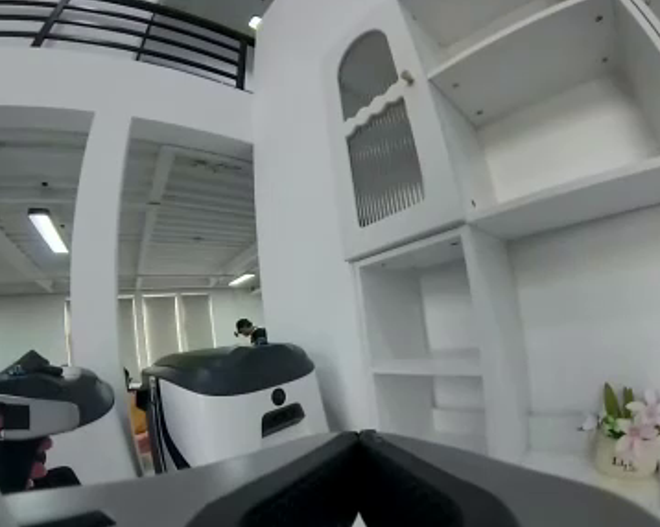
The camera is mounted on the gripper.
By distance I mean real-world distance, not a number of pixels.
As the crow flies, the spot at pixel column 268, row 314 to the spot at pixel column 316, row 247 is 1.9 ft.
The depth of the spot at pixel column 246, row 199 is 9.9 ft.
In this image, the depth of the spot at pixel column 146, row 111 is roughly 4.6 ft.
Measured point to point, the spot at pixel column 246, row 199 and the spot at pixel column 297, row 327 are 7.0 ft apart.
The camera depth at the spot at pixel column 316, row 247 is 3.8 ft.
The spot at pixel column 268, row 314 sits 5.0 ft from the camera.
